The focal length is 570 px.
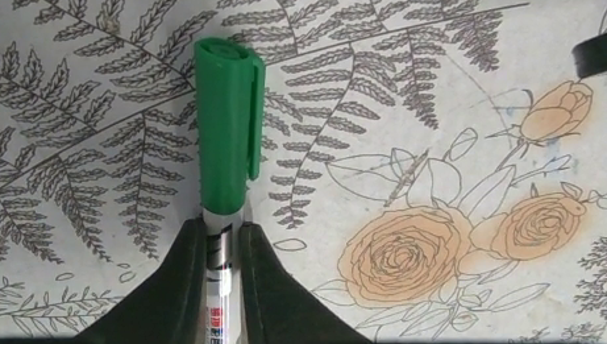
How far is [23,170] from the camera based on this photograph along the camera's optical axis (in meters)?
0.127

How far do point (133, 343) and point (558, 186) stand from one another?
0.446ft

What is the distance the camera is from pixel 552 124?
6.08 inches

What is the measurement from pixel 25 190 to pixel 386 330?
0.397 feet

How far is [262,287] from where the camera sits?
0.315ft

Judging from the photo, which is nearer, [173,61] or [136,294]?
[136,294]

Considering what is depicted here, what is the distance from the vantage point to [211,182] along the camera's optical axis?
0.131 metres

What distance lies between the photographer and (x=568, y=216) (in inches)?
6.96

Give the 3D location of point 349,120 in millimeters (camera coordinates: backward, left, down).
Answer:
(-140, -11, -13)

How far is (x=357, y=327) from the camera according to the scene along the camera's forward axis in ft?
0.612

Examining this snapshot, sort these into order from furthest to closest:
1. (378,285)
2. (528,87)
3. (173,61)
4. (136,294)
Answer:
(378,285), (528,87), (173,61), (136,294)

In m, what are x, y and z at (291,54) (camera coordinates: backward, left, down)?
(-0.126, 0.003, -0.026)

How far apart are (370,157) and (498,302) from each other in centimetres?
8.0

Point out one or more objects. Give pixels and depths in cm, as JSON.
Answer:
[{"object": "marker", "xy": [221, 235], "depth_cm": 13.2}]

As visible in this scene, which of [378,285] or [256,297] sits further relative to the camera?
[378,285]

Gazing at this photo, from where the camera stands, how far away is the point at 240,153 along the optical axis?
128mm

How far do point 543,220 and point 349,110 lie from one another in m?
0.076

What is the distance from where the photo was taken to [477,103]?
0.145 metres
